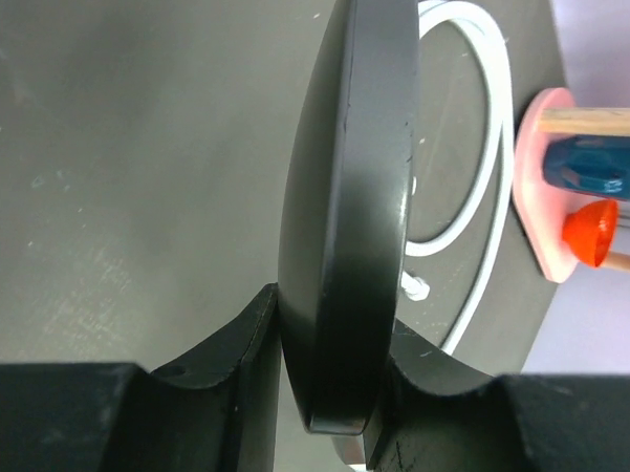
In this picture, how far from the camera is the spot at (403,61), in cm? Roughly is fine.
Answer: 8
In this picture, how far from the camera is the spot at (210,274), in cm? Roughly is fine.
Answer: 28
In this picture, how far from the camera is the spot at (593,333), in cm? Roughly is fine.
Answer: 78
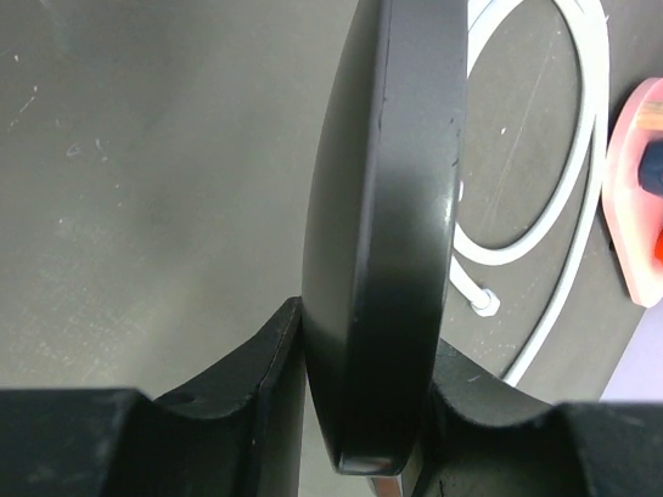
In this picture, how far from the camera is the spot at (417,260), in cm? Roughly is fine.
Answer: 7
In this picture, how far from the camera is the spot at (7,207), in cm? Roughly is fine.
Answer: 20
In this picture, how far from the camera is the spot at (586,327), in cm? Roughly is fine.
Answer: 64
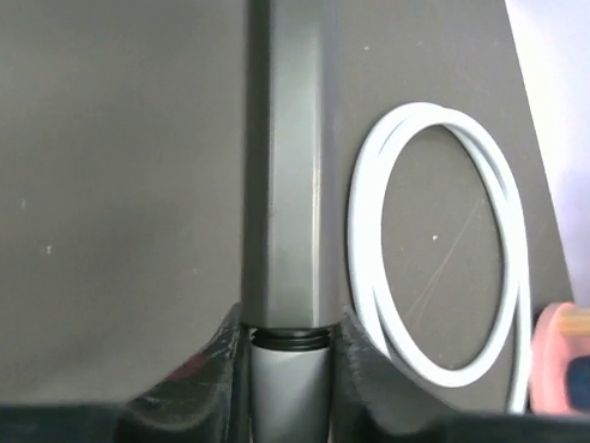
In this picture, how far from the camera is the spot at (89,108), in cm? Roughly is fine.
Answer: 23
In this picture, how far from the camera is the spot at (92,276), in cm? Roughly is fine.
Answer: 21
In this picture, how far from the camera is the spot at (90,433), in cm? Roughly is fine.
Answer: 4
